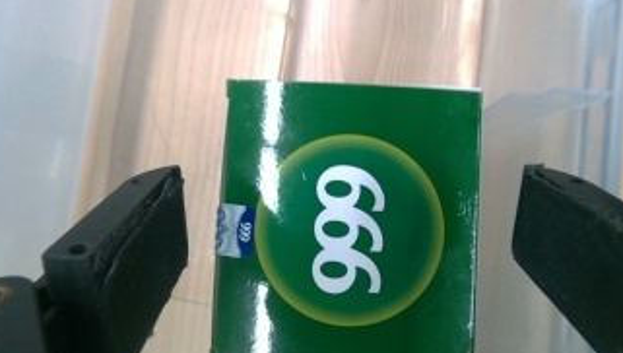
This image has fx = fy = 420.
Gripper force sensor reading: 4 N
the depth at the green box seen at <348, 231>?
~0.124 meters.
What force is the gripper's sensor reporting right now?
The gripper's force sensor is reporting 4 N.
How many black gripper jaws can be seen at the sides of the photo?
Two jaws
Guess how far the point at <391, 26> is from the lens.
~0.211 meters.
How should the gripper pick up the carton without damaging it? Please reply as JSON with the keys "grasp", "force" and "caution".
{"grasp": "close both jaws evenly on opposite sides", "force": "gentle", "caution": "avoid crushing the sides or slipping on the glossy surface"}
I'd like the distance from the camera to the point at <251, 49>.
~0.216 meters.
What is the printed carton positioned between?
The carton is between the two black gripper jaws.
